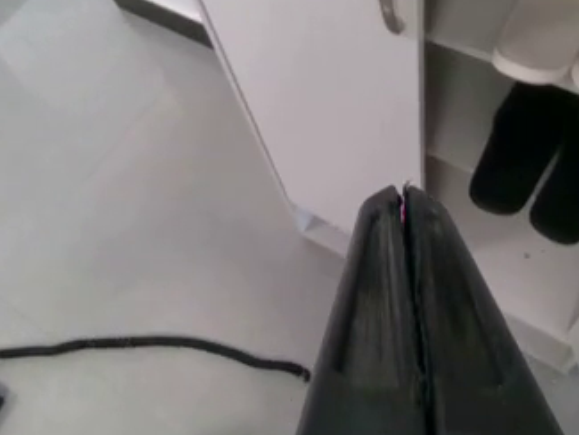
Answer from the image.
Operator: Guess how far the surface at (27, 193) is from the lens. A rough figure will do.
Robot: It's 1.3 metres away.
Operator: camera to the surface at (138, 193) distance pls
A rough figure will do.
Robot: 1.3 metres or so.
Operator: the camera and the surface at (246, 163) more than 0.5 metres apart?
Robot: yes
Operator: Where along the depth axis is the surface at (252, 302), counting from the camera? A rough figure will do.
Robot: 1.1 metres or so.
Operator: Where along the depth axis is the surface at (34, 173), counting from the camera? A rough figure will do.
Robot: Around 1.4 metres.
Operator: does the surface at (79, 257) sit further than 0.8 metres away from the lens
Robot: yes
